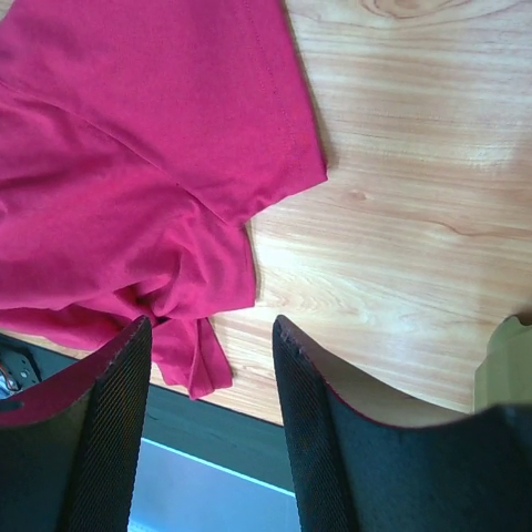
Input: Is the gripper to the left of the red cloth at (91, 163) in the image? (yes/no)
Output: No
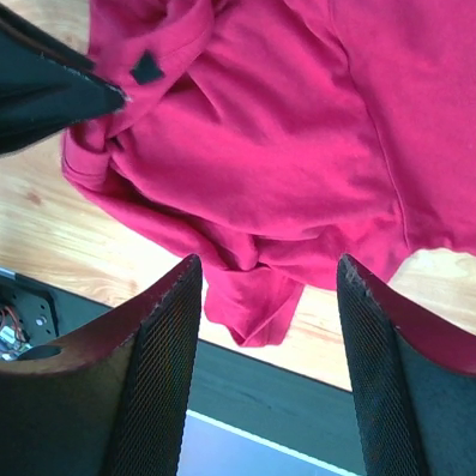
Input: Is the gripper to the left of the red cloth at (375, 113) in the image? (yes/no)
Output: Yes
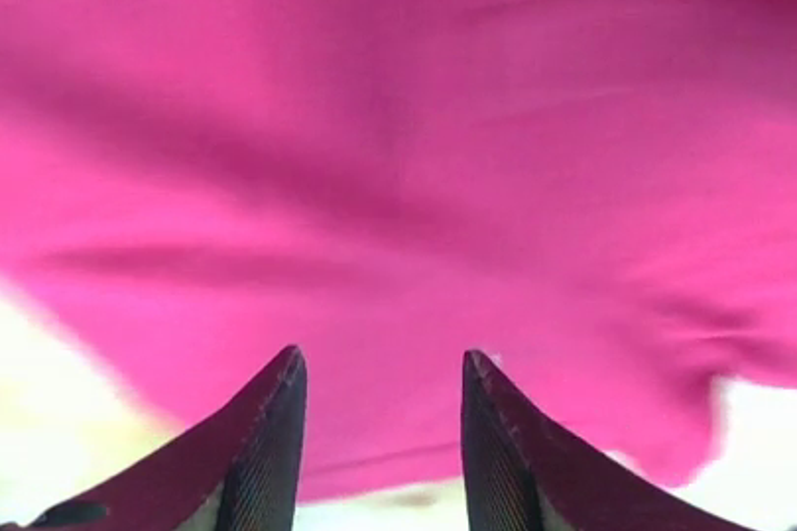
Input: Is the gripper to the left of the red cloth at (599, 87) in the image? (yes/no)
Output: Yes
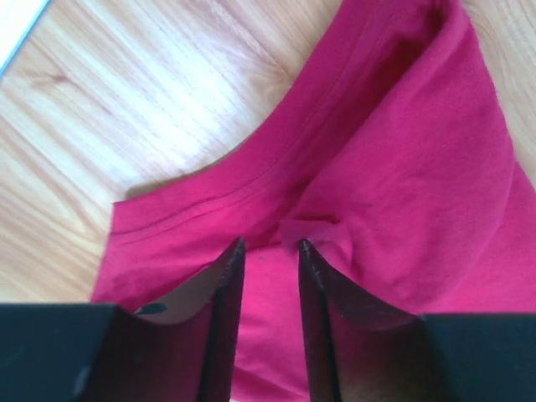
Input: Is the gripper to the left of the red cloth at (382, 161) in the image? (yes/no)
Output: Yes
